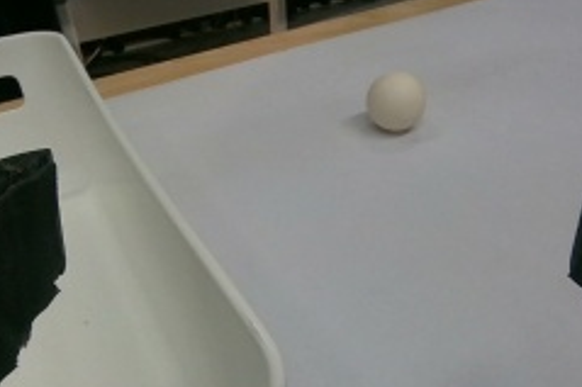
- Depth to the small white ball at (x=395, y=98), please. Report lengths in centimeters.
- About 35.1 centimeters from the camera.
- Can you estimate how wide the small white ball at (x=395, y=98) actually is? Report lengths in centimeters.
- Maybe 3.8 centimeters.
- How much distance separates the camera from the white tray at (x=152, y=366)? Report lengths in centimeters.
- It's roughly 21.9 centimeters from the lens.
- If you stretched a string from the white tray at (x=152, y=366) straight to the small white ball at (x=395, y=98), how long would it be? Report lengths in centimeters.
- It comes to 22.5 centimeters.
